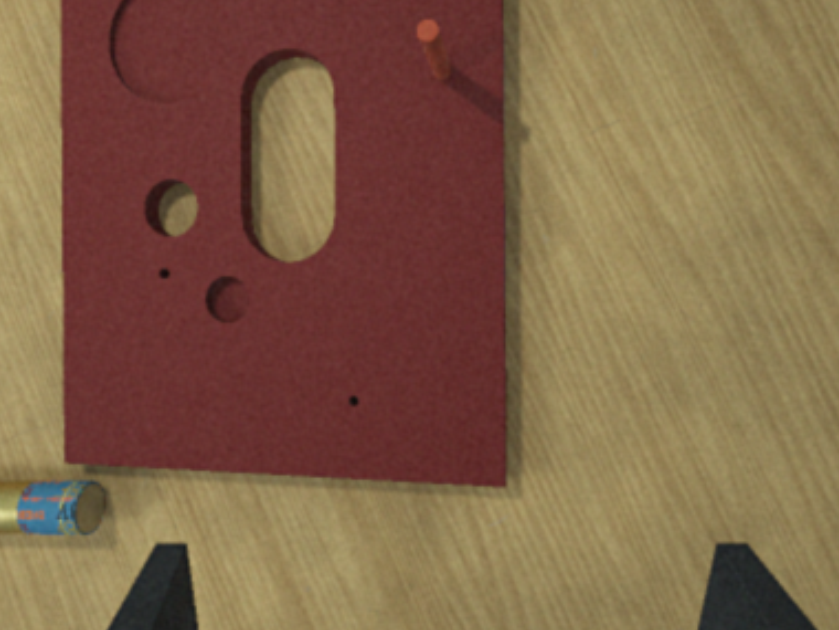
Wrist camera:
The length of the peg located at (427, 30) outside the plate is 0.039 metres.
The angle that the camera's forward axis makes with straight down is 9°.
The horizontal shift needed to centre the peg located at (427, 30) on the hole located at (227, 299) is 0.119 metres.
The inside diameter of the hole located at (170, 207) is 0.023 metres.
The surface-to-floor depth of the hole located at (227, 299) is 0.006 metres.
